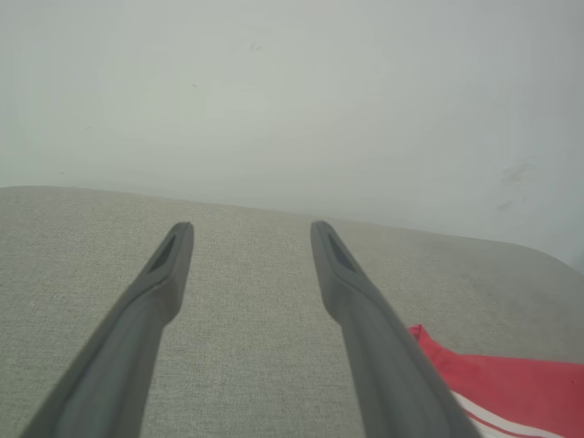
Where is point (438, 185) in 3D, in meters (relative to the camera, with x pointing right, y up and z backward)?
(0.379, 0.089, -0.800)

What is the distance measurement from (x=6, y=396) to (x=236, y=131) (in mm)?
559

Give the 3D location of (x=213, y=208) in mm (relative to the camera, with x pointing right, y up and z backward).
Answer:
(-127, 17, -474)

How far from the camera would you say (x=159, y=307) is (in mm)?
73

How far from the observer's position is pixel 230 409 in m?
0.21

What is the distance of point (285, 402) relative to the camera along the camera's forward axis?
0.23 meters

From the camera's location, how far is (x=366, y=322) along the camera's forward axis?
0.07 metres

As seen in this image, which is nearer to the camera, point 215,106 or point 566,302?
point 566,302

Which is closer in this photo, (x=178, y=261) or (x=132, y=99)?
(x=178, y=261)

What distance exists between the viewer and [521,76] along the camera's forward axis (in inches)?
27.36

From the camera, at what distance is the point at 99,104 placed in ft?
1.84

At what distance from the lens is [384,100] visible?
66.5cm

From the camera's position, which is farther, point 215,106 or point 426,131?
point 426,131

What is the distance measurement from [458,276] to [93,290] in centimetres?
46.2

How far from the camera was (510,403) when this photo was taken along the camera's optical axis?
0.908 feet

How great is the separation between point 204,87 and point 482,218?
81.6 cm

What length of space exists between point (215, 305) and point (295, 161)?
47.1 cm
